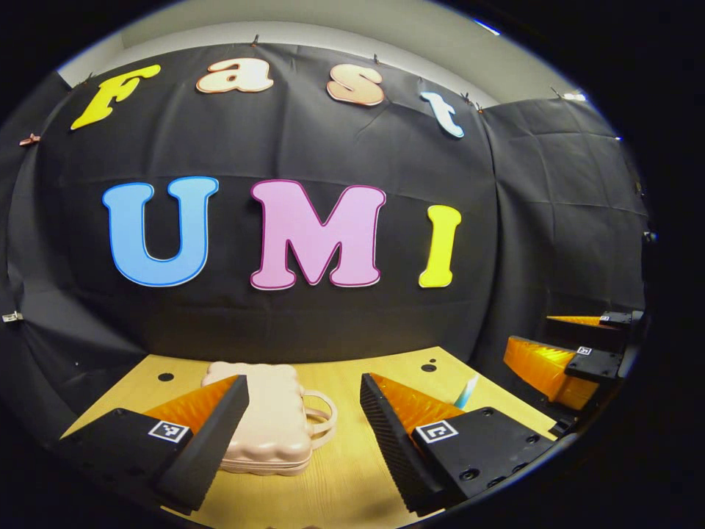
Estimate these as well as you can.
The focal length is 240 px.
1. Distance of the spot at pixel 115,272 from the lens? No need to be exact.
Depth: 41 cm.
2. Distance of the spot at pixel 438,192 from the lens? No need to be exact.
Depth: 71 cm.
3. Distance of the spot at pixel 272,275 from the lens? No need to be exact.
Depth: 56 cm.
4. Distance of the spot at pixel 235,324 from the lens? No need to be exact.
Depth: 56 cm.
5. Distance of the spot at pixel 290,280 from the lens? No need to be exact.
Depth: 58 cm.
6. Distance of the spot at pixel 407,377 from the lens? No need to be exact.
Depth: 63 cm.
